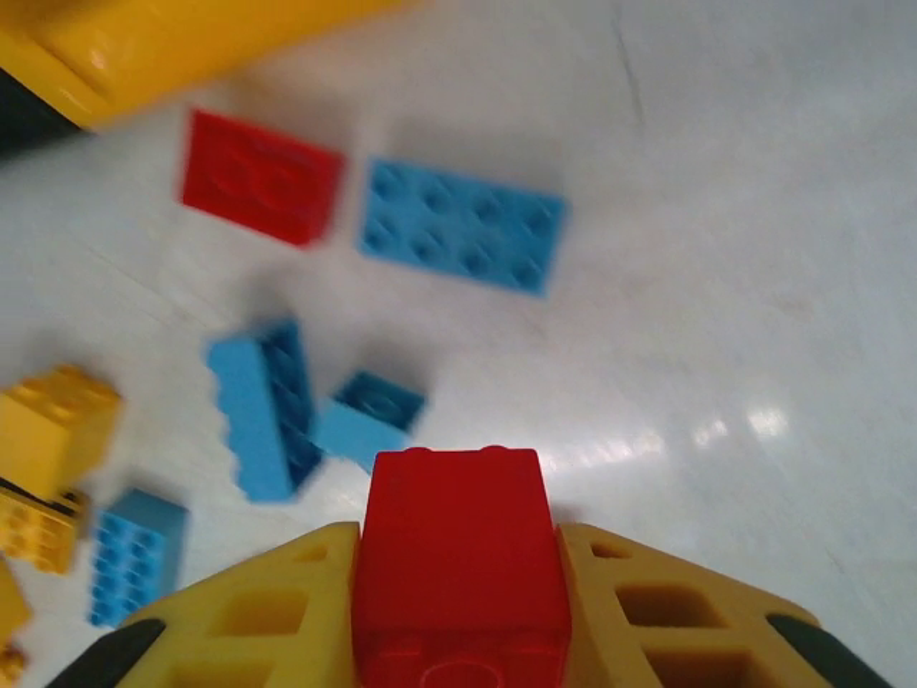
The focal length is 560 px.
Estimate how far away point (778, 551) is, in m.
0.21
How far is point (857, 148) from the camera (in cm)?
16.6
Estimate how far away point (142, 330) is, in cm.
23.1
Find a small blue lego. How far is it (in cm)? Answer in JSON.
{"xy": [141, 529], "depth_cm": 23.8}
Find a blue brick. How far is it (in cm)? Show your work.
Pixel: (434, 221)
Opposite edges: (367, 206), (554, 247)
Size in the image = sqrt((554 - 367)**2 + (247 - 206)**2) = 191 px
Real size ~ 6.0 cm
Distance from the camera = focal length * real size / size in the image = 560 * 6.0 / 191 = 17.6 cm
